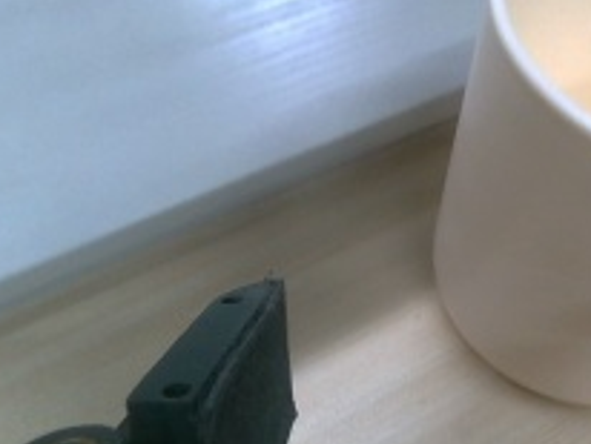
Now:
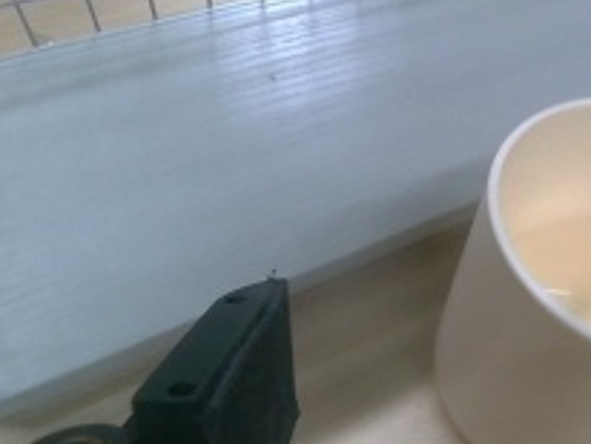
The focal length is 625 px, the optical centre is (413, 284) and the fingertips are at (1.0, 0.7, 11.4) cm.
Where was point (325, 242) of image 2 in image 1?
[301, 130]
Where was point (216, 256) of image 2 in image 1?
[169, 150]
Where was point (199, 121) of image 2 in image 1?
[147, 3]
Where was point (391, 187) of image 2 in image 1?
[379, 68]
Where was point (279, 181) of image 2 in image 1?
[244, 66]
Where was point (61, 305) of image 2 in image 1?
out of view
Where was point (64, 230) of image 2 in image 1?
out of view
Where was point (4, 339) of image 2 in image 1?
out of view
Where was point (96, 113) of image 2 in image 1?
out of view
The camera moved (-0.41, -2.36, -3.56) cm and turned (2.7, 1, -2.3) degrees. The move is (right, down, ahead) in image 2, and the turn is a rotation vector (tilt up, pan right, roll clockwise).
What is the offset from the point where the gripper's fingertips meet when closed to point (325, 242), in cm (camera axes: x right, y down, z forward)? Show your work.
In image 1: (301, 130)
Lens distortion: small
With the camera's turn undone = (301, 130) rotated by (-2.7, -1, 2.3) degrees = (297, 156)
Parallax in y = 156 - 242 = -86 px
Pixels from centre = 156 - 284 = -128 px
Depth = (focal length · move down - pixels from centre · move ahead) / parallax = (625 · (-2.36) - (-128) · (-3.56)) / (-86) = (-1475 - 455.68) / (-86) = -1930.68 / (-86) = 22.4 cm
Right of the camera = (x - centre x) · depth / focal length = (325 - 413) · 22.4 / 625 = -3.2 cm
Down from the camera = (y - centre y) · depth / focal length = (242 - 284) · 22.4 / 625 = -1.5 cm
From the fingertips = (right, down, depth) - fingertips = (-3.2, -1.5, 22.4) - (1.0, 0.7, 11.4) = (-4.2, -2.2, 11.0) cm
Between the fingers? no
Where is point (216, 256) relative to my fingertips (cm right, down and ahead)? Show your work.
In image 1: (169, 150)
Lens distortion: small
With the camera's turn undone = (169, 150) rotated by (-2.7, -1, 2.3) degrees = (164, 170)
Parallax in y = 170 - 256 = -86 px
Pixels from centre = 170 - 284 = -114 px
Depth = (focal length · move down - pixels from centre · move ahead) / parallax = (625 · (-2.36) - (-114) · (-3.56)) / (-86) = (-1475 - 405.84) / (-86) = -1880.84 / (-86) = 21.9 cm
Right of the camera = (x - centre x) · depth / focal length = (216 - 413) · 21.9 / 625 = -6.9 cm
Down from the camera = (y - centre y) · depth / focal length = (256 - 284) · 21.9 / 625 = -1.0 cm
From the fingertips = (right, down, depth) - fingertips = (-6.9, -1.0, 21.9) - (1.0, 0.7, 11.4) = (-7.9, -1.7, 10.5) cm
Between the fingers? no
